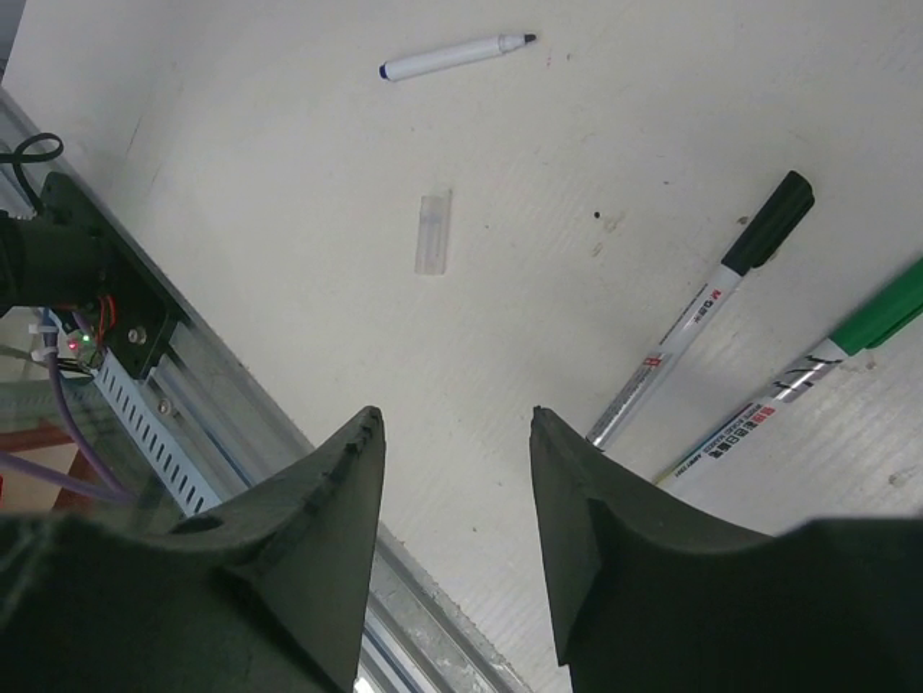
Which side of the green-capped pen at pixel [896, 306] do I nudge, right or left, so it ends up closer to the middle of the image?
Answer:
right
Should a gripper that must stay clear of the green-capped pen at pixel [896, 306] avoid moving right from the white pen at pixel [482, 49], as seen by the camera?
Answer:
yes
